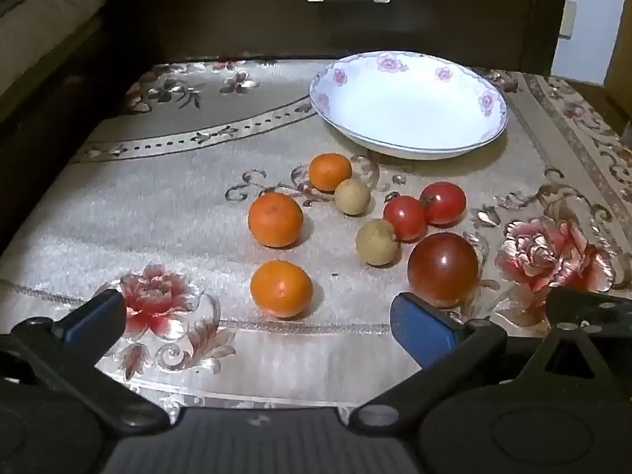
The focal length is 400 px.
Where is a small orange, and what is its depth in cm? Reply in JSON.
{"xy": [280, 288], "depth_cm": 20.7}
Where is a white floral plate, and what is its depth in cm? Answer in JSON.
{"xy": [401, 104], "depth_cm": 36.5}
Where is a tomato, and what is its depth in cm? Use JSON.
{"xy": [404, 212], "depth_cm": 24.4}
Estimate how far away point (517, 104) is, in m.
0.36
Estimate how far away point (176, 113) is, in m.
0.40
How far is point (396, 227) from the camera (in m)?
0.24
